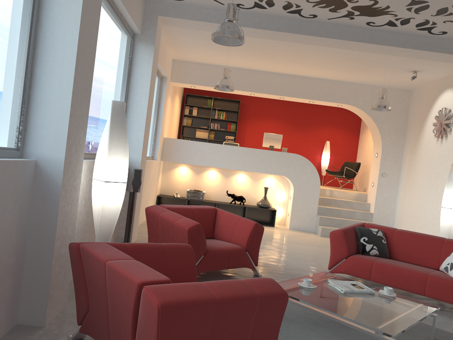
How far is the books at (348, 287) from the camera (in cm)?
377.3
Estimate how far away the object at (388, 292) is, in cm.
371.2
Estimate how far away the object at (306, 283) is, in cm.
365.8
